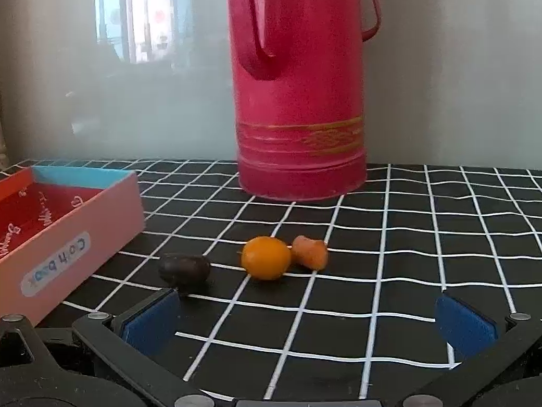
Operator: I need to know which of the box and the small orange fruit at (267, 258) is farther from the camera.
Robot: The box
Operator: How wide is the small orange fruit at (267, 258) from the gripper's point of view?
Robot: About 3.4 cm
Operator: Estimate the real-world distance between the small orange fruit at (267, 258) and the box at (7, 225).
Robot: About 30.2 cm
